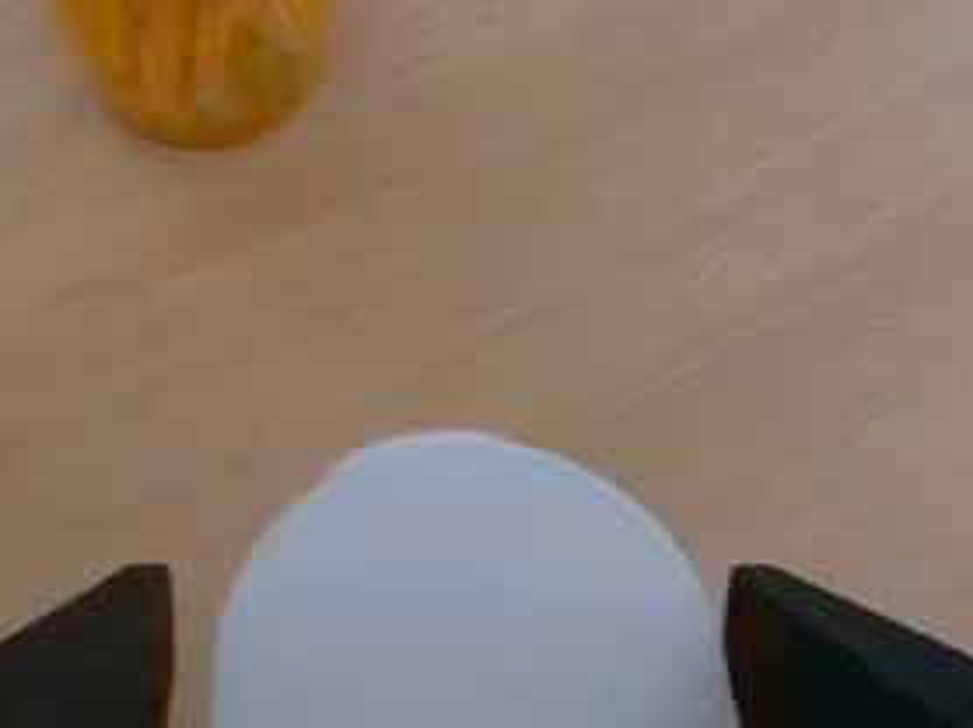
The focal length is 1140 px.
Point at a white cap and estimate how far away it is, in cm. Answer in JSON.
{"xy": [470, 698], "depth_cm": 9.7}
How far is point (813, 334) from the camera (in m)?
0.174
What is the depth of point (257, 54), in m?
0.153
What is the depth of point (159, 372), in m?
0.172
